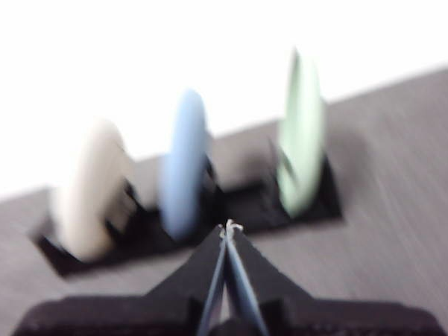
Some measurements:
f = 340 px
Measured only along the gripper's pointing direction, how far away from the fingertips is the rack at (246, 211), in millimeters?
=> 313
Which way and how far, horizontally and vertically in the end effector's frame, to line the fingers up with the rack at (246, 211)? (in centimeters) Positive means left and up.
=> [-2.4, -16.1]
